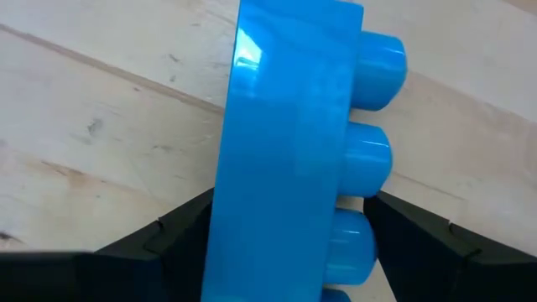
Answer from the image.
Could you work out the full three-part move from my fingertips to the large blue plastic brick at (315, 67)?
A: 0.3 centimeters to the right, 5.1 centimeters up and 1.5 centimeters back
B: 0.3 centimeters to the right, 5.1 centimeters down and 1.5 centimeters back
A

